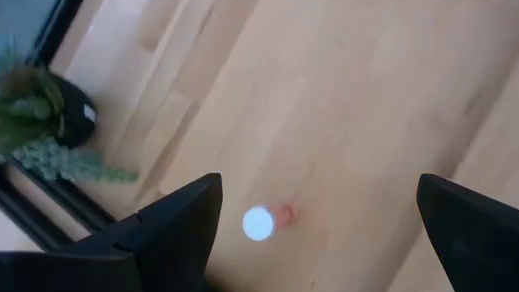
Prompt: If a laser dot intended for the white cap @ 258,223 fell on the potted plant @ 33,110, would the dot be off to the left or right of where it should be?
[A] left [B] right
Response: A

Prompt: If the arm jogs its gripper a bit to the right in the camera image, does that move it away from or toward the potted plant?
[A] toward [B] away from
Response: B

